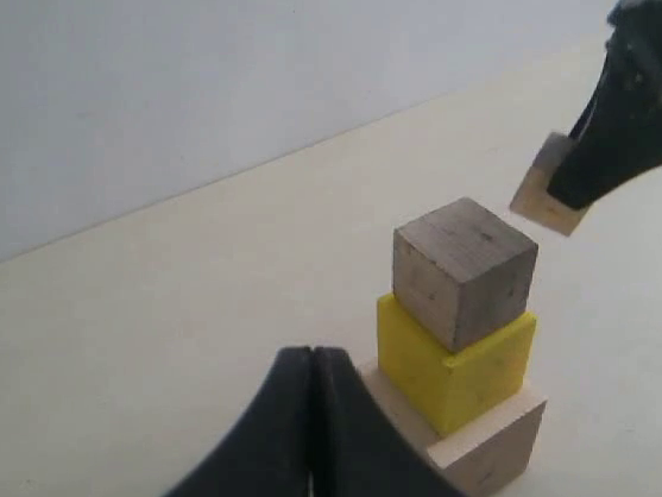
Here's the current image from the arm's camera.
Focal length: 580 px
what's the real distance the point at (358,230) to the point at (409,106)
I get 273 millimetres.

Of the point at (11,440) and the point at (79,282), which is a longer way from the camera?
Looks like the point at (79,282).

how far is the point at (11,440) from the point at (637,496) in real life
That's roughly 441 millimetres.

